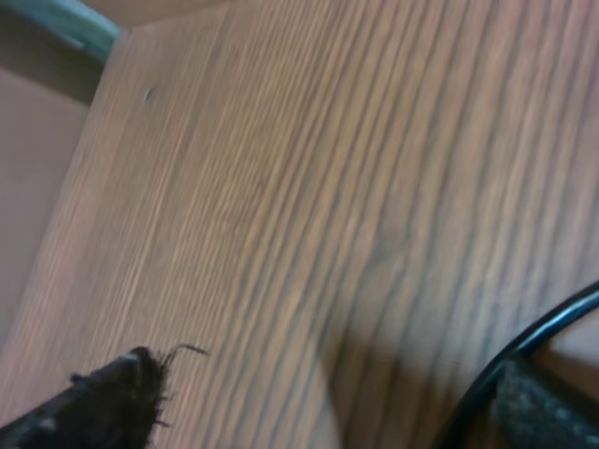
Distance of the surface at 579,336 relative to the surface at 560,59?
7.7 cm

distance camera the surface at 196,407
17.6 cm

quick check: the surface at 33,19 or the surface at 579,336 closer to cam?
The surface at 579,336

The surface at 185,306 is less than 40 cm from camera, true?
Yes

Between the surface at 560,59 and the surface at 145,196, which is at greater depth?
The surface at 145,196

